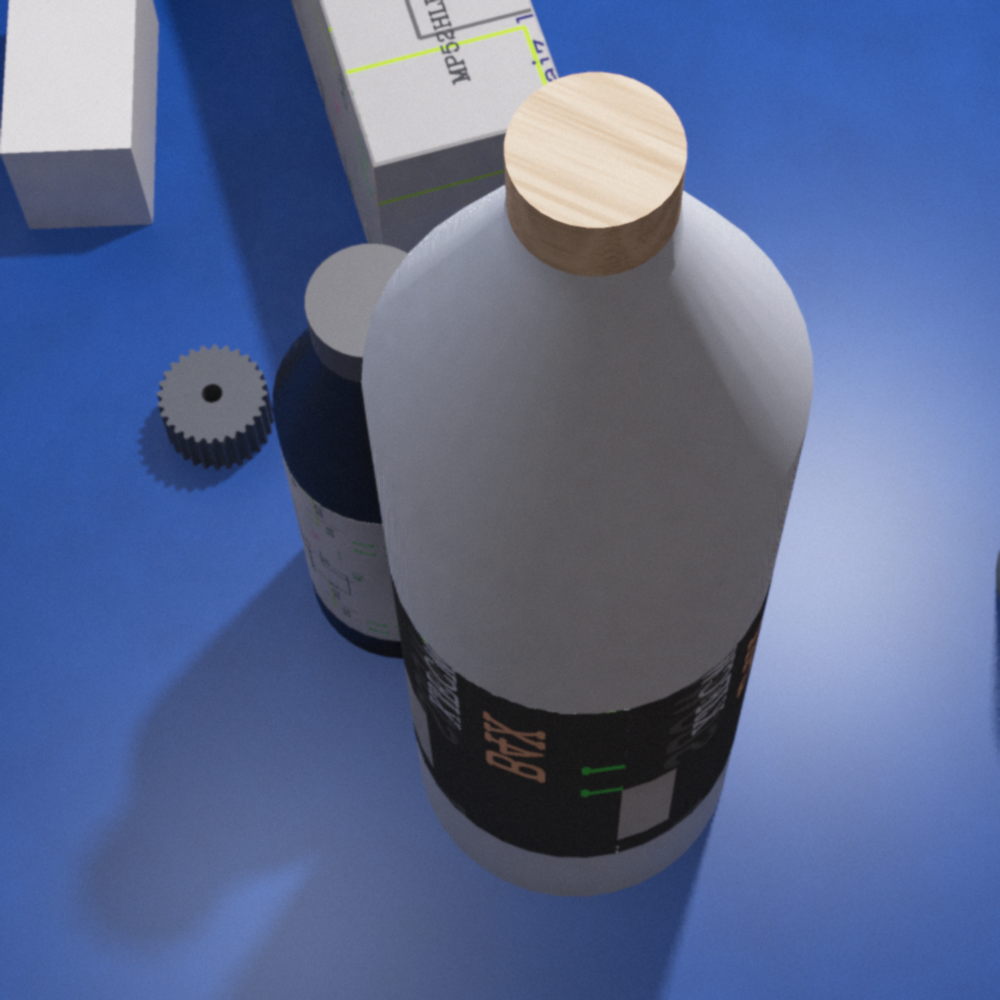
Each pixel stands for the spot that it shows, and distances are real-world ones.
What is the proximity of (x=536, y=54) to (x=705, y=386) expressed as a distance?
0.262m

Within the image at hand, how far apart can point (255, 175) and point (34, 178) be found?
0.237 ft

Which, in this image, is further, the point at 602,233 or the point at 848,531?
the point at 848,531

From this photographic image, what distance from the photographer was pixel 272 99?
0.761 metres

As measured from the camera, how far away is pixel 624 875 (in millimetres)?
639

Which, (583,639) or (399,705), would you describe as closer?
(583,639)

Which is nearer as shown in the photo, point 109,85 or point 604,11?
point 109,85

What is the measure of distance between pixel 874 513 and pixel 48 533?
0.806 feet

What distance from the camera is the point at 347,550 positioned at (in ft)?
2.011

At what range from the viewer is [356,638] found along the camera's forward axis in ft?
2.218

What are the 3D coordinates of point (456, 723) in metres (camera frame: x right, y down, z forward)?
(-0.010, 0.052, 0.550)

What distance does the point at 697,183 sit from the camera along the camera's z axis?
745 millimetres

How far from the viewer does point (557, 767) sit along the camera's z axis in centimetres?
54.5

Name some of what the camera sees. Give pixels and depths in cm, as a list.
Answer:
- gear (215, 407): 69.4 cm

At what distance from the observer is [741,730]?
2.199ft

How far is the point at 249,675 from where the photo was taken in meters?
0.680

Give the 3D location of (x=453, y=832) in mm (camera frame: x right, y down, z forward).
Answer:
(-13, 92, 649)

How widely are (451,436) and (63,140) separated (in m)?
0.313
